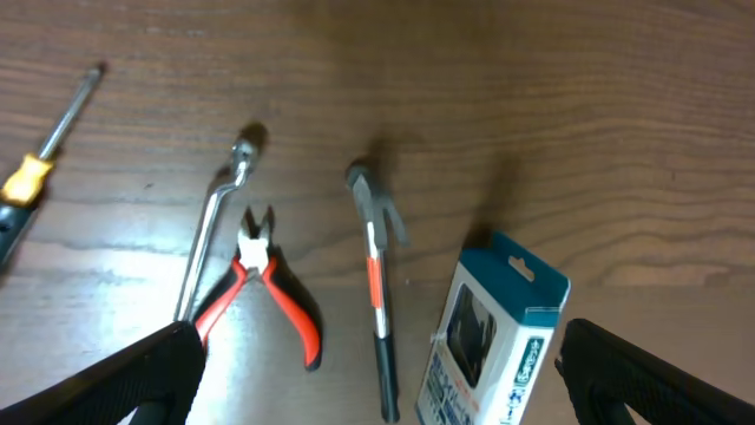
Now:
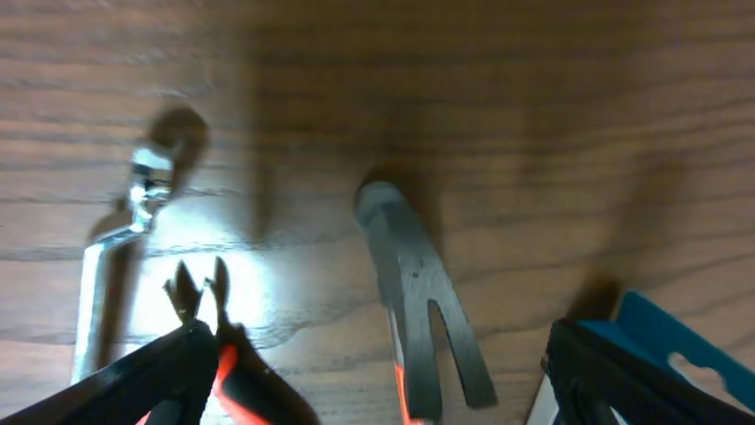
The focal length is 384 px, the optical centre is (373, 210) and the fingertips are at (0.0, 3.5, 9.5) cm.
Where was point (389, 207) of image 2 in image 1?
[364, 173]
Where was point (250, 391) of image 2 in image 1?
[282, 284]
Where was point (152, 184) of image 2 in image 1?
[247, 162]
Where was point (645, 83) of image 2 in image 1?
[501, 115]
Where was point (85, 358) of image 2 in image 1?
[194, 265]
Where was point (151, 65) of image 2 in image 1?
[244, 102]
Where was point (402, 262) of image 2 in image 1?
[372, 194]
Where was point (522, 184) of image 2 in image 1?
[433, 168]
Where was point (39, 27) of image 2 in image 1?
[191, 82]
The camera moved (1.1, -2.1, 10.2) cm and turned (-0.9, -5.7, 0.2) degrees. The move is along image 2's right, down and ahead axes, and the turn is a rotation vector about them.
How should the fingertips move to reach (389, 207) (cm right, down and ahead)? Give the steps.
Match in image 1: (364, 173)
Lens distortion: small
Corrected for the turn = (364, 173) rotated by (0.9, 5.7, -0.2) degrees = (402, 167)
Shift in y = 167 − 207 = -40 px
Pixels from centre = 167 − 210 = -43 px
Depth = (focal length × move down − pixels from centre × move ahead) / shift = (384 × (-2.1) − (-43) × 10.2) / (-40) = (-806.4 − (-438.6)) / (-40) = -367.8 / (-40) = 9.2 cm
Right of the camera = (x − centre x) × depth / focal length = (389 − 373) × 9.2 / 384 = 0.4 cm
Down from the camera = (y − centre y) × depth / focal length = (207 − 210) × 9.2 / 384 = -0.1 cm
Offset = (right, down, depth) − fingertips = (0.4, -0.1, 9.2) − (0.0, 3.5, 9.5) = (0.4, -3.6, -0.3) cm
If I closed now, would that point be between the fingertips? no
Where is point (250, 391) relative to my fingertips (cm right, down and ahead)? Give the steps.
Match in image 1: (282, 284)
Lens distortion: small
Corrected for the turn = (282, 284) rotated by (0.9, 5.7, -0.2) degrees = (322, 277)
Shift in y = 277 − 391 = -114 px
Pixels from centre = 277 − 210 = 67 px
Depth = (focal length × move down − pixels from centre × move ahead) / shift = (384 × (-2.1) − 67 × 10.2) / (-114) = (-806.4 − 683.4) / (-114) = -1489.8 / (-114) = 13.1 cm
Right of the camera = (x − centre x) × depth / focal length = (250 − 373) × 13.1 / 384 = -4.2 cm
Down from the camera = (y − centre y) × depth / focal length = (391 − 210) × 13.1 / 384 = 6.2 cm
Offset = (right, down, depth) − fingertips = (-4.2, 6.2, 13.1) − (0.0, 3.5, 9.5) = (-4.2, 2.7, 3.6) cm
If I closed now, would that point be between the fingertips? no
